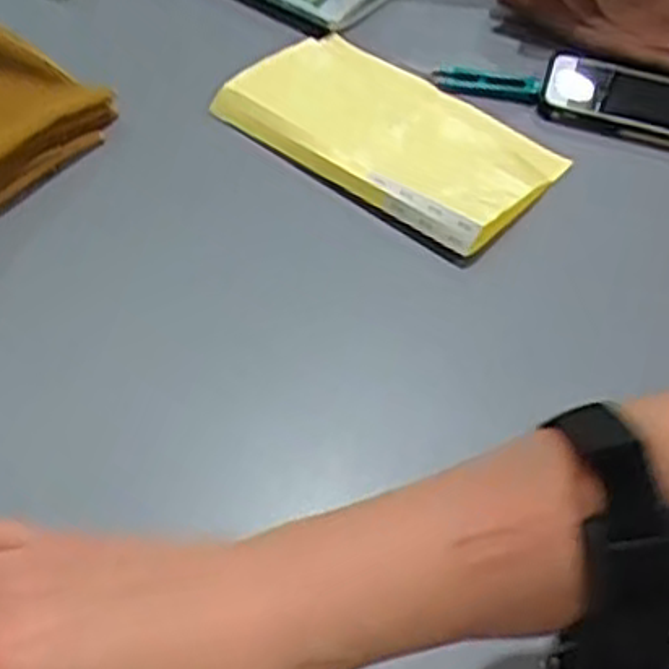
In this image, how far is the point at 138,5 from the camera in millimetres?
674

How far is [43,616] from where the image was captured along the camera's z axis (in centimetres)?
28.5

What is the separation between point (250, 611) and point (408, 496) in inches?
2.63

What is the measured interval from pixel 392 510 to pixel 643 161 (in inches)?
15.39

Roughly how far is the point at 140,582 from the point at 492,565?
0.11 m

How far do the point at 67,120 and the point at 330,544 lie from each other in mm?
357

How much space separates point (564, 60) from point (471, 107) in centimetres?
8.2

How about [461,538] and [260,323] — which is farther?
[260,323]

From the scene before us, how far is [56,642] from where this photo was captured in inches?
11.10

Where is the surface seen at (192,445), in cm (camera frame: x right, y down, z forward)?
(-10.6, 8.3, 73.7)

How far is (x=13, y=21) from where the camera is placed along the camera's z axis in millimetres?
693

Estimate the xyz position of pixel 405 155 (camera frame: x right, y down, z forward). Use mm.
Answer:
(42, -107, 596)

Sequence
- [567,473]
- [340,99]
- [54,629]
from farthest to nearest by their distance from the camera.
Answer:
[340,99] > [567,473] > [54,629]

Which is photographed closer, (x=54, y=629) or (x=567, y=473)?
(x=54, y=629)

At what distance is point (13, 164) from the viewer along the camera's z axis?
0.53 metres

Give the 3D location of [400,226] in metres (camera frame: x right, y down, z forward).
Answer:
(0.037, -0.061, 0.562)

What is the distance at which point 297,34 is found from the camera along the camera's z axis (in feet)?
2.15

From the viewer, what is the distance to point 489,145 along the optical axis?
610mm

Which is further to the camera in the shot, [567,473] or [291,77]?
[291,77]

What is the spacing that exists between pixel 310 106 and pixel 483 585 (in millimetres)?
368

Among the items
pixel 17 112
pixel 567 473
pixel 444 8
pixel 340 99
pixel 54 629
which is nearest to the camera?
pixel 54 629

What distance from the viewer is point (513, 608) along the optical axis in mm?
312

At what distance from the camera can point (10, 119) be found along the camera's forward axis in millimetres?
541
